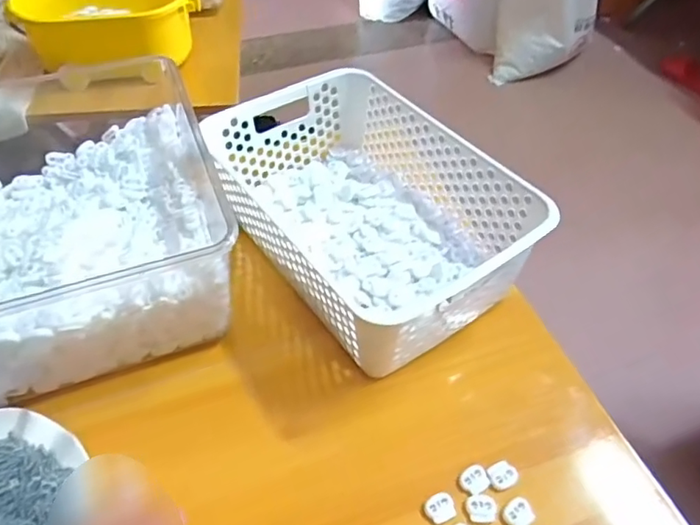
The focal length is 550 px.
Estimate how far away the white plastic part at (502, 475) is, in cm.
42.9
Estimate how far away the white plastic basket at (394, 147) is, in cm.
55.1
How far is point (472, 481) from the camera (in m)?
0.424
